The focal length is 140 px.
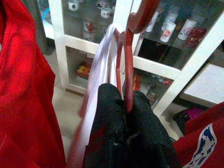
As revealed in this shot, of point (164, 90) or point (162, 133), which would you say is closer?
point (162, 133)

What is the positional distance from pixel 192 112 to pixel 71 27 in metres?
0.994

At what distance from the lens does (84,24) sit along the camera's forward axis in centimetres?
74.0

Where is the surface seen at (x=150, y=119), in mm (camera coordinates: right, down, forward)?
(18, 18, 66)

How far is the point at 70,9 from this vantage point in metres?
0.691

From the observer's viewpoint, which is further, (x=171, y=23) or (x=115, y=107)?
(x=171, y=23)

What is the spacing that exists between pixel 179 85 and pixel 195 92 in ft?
0.310

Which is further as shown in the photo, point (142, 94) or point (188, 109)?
point (188, 109)

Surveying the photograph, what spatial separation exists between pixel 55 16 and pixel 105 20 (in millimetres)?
245

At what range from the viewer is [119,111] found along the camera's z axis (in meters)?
0.067

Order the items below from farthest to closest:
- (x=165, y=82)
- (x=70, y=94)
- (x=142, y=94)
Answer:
(x=70, y=94) > (x=165, y=82) > (x=142, y=94)

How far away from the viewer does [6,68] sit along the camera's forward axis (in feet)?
0.536

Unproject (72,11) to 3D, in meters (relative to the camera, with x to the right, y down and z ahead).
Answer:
(-0.193, -0.357, 0.701)

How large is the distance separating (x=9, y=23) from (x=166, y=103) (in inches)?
35.99

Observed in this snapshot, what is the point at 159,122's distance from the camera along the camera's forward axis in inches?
2.60

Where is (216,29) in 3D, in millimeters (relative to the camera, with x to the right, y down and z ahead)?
(413, -207, 546)

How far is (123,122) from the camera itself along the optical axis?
6.3cm

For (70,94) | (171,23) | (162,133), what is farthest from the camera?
(70,94)

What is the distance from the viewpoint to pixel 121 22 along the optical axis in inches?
24.58

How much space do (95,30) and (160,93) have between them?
1.858ft

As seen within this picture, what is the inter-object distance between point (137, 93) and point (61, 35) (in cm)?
75.7

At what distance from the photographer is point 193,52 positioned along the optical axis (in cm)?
64.2

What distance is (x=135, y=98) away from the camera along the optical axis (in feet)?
0.263
